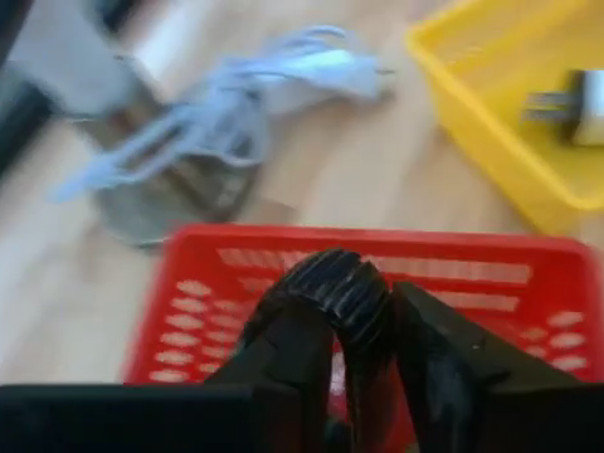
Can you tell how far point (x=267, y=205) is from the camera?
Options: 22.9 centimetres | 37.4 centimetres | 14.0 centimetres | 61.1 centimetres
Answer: 22.9 centimetres
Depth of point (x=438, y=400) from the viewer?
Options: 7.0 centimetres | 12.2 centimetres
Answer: 7.0 centimetres
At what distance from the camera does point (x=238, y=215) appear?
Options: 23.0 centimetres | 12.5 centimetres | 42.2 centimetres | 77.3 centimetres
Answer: 23.0 centimetres
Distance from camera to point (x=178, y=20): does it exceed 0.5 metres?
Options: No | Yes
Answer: No
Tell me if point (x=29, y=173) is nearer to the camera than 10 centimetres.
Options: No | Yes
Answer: No
